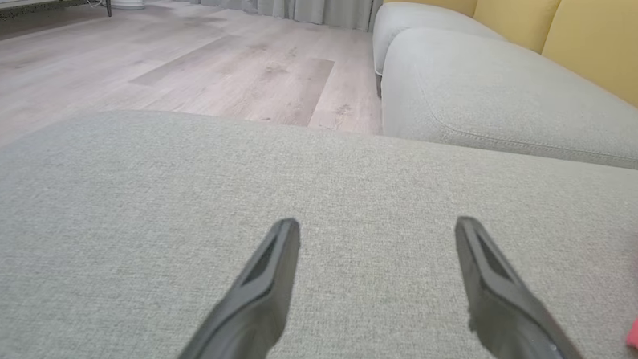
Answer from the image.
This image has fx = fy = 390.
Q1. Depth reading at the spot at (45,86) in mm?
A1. approximately 1533 mm

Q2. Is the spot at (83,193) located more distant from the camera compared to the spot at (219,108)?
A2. nope

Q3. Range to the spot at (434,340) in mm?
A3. approximately 187 mm

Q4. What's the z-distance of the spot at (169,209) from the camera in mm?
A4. approximately 274 mm

